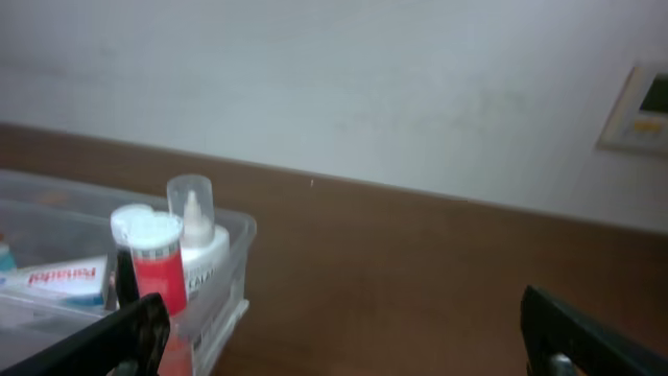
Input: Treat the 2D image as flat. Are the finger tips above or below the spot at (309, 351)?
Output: Above
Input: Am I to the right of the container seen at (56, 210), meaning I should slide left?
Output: Yes
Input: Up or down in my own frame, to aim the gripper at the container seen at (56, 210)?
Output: down
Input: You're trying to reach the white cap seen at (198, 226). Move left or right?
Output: left
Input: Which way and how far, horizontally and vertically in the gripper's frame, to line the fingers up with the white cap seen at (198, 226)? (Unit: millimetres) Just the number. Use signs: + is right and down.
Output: [-97, 57]
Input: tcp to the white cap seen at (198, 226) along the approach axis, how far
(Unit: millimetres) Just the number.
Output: 139
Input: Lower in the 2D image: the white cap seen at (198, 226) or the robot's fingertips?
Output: The robot's fingertips
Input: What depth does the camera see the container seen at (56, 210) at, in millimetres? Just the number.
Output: 334
